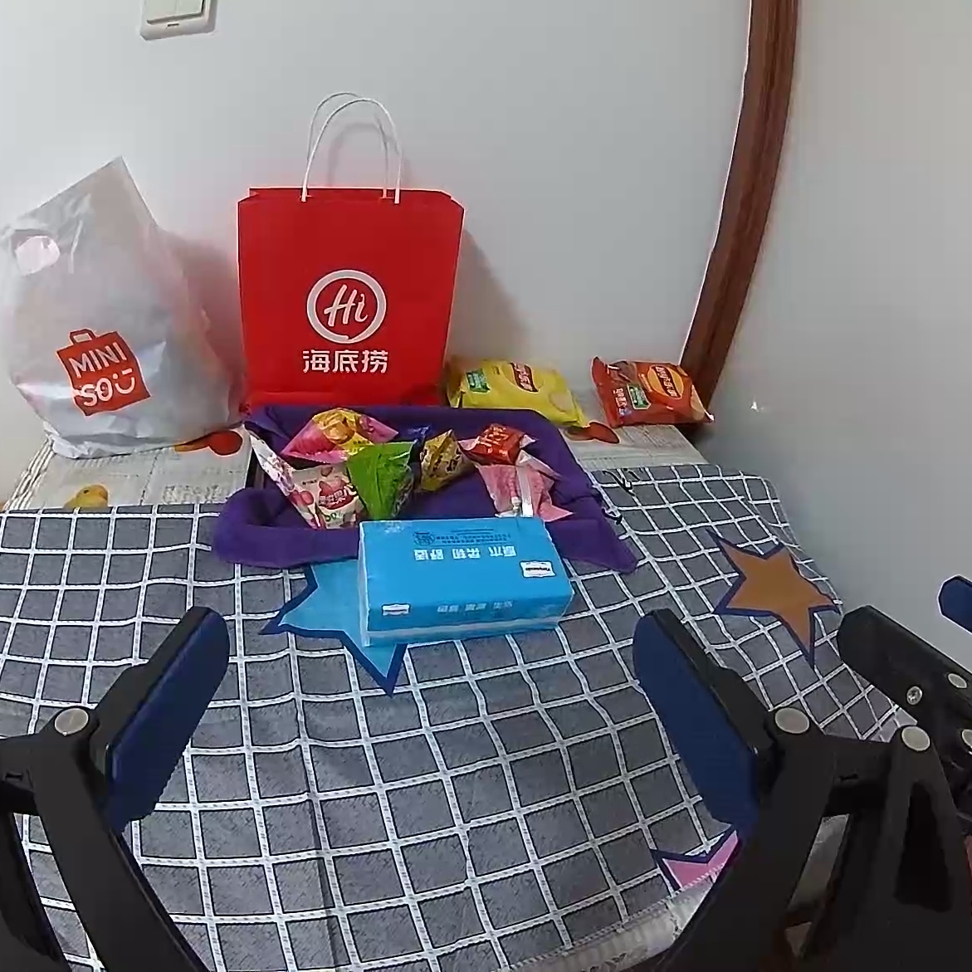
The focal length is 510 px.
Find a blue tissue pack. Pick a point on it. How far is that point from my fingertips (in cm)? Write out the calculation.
Where the fingertips would meet: pixel (429, 602), depth ≈ 13.1 cm
Blue tissue pack: pixel (432, 580), depth ≈ 36.0 cm
Ahead = object depth − fingertip depth = 36.0 − 13.1 = 22.9 cm
Right of the fingertips ≈ 0.2 cm
Down from the fingertips ≈ 4.5 cm
Total distance = √(ahead² + right² + down²) = √(22.9² + 0.2² + 4.5²) = 23.3 cm
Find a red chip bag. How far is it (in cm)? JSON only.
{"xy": [640, 393], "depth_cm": 70.1}
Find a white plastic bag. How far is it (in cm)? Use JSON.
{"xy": [100, 329], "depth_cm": 41.4}
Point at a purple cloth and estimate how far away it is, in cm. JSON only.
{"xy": [262, 531], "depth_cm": 40.1}
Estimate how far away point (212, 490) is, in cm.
48.8
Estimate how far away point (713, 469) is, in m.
0.618
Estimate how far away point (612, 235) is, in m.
0.640
